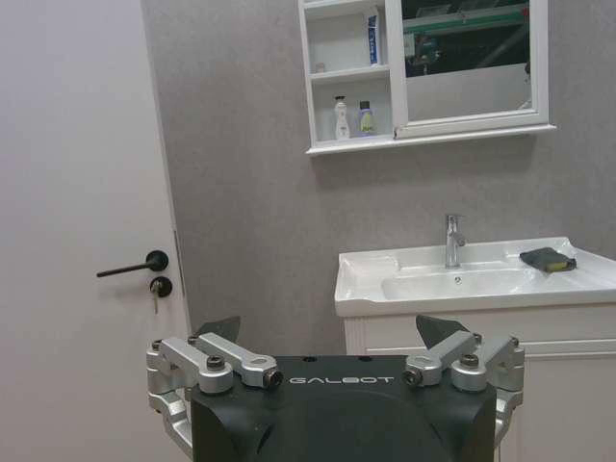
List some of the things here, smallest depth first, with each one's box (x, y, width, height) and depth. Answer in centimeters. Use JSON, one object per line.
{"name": "black door handle", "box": [96, 250, 72, 28], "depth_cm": 87.0}
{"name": "white door", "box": [0, 0, 188, 462], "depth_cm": 88.6}
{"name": "white vanity cabinet", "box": [344, 303, 272, 159], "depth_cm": 96.5}
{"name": "white vanity cabinet", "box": [298, 0, 256, 155], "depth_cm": 118.9}
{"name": "white sink", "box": [335, 238, 281, 79], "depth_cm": 123.4}
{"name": "blue toothpaste tube", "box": [364, 7, 17, 58], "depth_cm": 124.0}
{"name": "white pump bottle", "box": [335, 96, 15, 44], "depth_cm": 126.5}
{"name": "silver faucet", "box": [445, 214, 21, 55], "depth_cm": 126.8}

